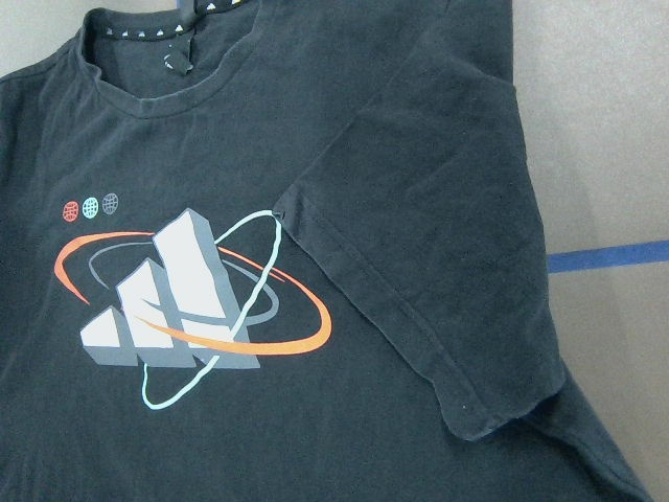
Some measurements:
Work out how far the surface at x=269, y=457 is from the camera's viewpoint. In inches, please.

11.8 inches

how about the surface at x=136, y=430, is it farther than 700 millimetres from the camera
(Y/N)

N

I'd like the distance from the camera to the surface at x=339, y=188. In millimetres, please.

305 millimetres

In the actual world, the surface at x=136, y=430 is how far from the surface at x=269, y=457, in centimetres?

11.2 centimetres

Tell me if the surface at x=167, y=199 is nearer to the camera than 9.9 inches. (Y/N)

N

